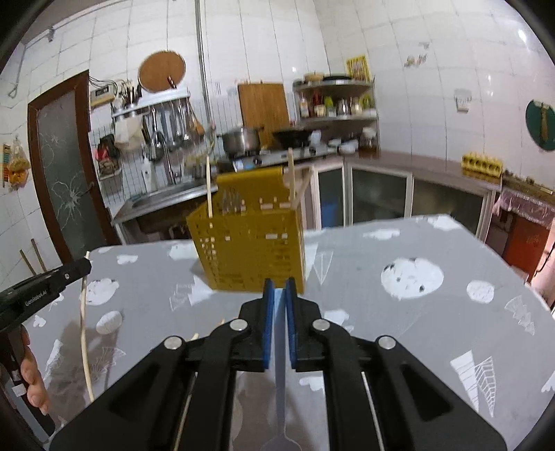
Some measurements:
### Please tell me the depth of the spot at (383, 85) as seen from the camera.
About 138.4 centimeters.

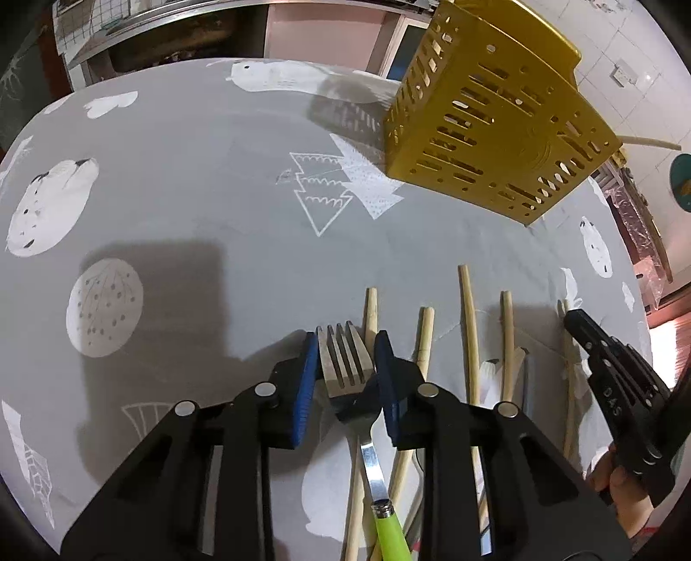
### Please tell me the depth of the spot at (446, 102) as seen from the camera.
About 11.7 centimeters.

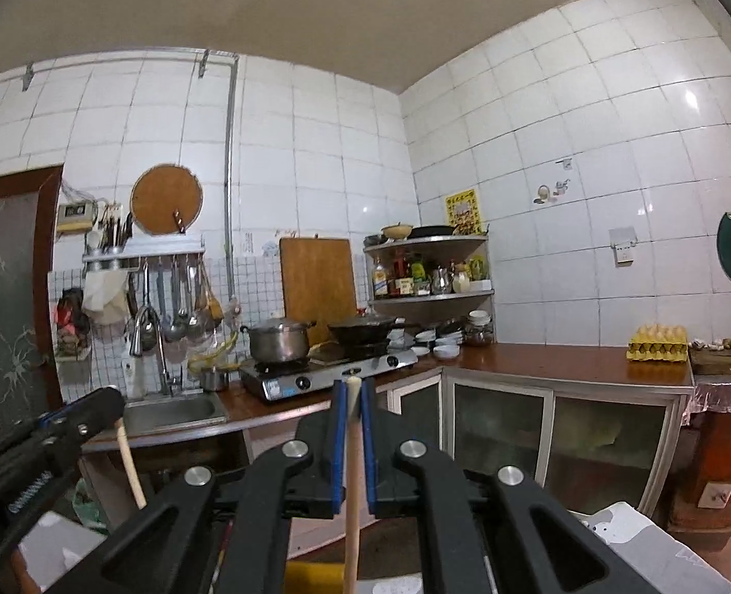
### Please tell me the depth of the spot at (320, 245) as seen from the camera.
About 170.1 centimeters.

